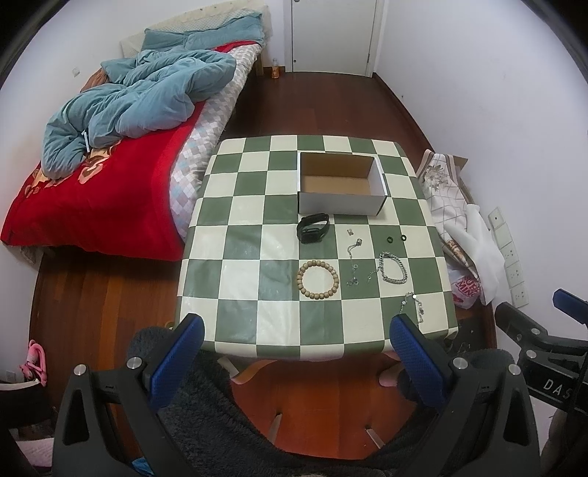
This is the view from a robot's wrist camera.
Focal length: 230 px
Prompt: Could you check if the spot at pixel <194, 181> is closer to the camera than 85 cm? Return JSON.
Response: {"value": true}

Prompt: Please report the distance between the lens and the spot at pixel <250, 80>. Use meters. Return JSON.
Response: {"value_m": 1.749}

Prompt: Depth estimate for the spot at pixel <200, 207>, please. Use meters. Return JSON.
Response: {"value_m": 0.487}

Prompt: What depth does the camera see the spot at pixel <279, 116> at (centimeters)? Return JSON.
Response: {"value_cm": 139.1}

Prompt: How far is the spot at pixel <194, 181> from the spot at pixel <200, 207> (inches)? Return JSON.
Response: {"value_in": 4.1}

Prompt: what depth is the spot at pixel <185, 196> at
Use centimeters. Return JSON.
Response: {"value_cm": 52.0}

